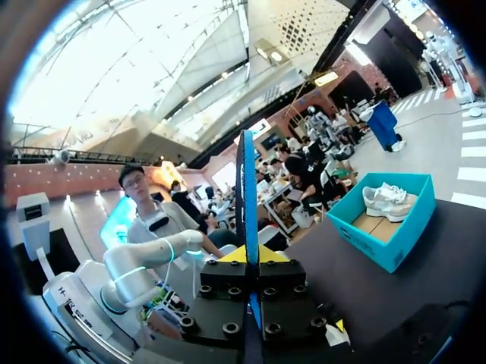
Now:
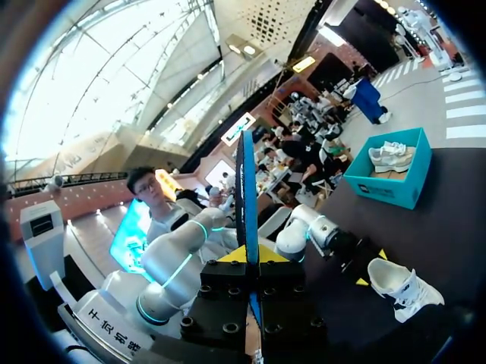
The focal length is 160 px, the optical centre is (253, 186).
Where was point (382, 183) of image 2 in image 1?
[362, 236]
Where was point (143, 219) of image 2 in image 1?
[131, 211]
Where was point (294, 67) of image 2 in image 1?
[316, 81]
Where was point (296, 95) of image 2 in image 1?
[312, 110]
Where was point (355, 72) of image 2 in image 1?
[376, 94]
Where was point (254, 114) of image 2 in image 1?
[270, 121]
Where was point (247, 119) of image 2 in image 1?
[263, 125]
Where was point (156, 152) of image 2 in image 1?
[168, 142]
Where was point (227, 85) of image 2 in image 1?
[250, 87]
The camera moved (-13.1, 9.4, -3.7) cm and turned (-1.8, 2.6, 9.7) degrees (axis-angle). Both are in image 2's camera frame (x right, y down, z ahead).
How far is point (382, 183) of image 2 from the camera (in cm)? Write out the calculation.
Match in image 1: (362, 236)
Lens distortion: too large to triangulate
Depth ≈ 43.4 cm
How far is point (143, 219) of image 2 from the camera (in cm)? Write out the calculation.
Match in image 1: (131, 211)
Lens distortion: too large to triangulate
Depth ≈ 115.0 cm
